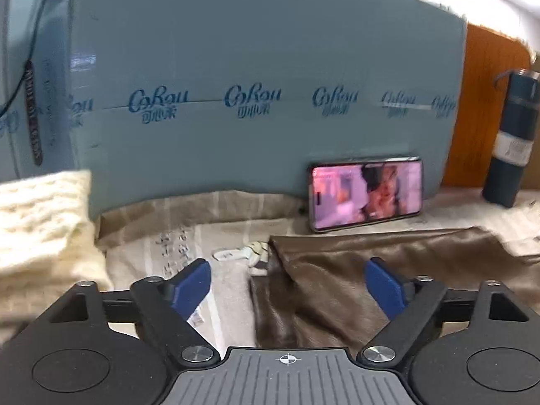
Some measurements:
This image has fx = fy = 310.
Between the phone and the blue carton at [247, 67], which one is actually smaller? phone
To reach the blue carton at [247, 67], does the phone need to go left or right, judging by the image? left
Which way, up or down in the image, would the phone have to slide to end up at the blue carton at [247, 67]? up
